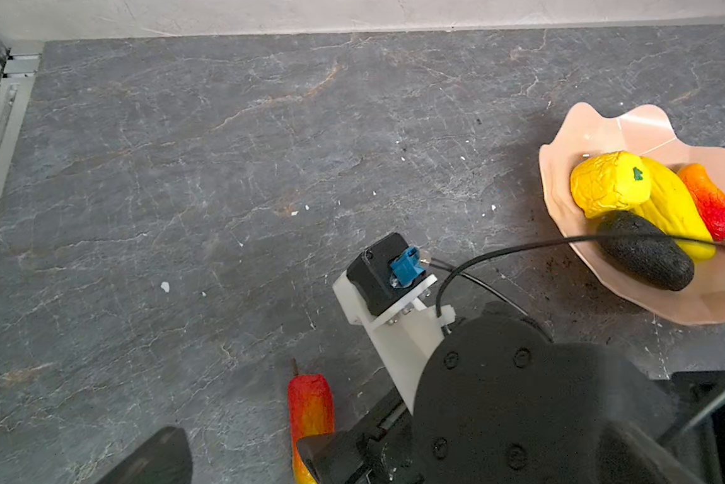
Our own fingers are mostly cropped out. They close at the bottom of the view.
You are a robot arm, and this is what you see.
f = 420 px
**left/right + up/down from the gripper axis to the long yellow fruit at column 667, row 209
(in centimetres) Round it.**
28 cm to the right, 10 cm down

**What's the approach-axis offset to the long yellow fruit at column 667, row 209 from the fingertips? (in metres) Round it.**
around 0.32 m

